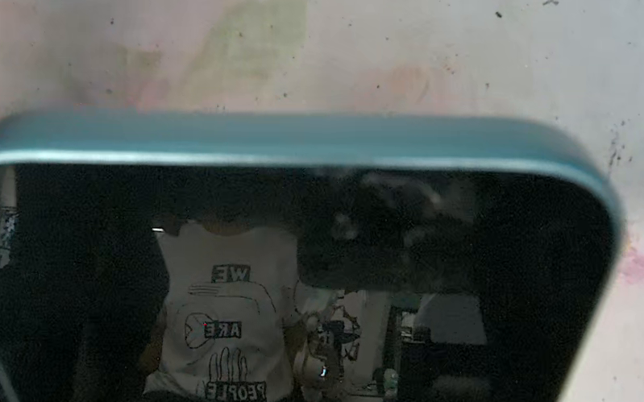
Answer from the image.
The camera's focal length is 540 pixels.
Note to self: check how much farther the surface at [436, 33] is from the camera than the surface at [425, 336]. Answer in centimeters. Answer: approx. 13.1 cm
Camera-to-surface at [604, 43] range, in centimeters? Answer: approx. 20.9 cm
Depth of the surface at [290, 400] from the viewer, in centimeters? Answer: approx. 8.2 cm
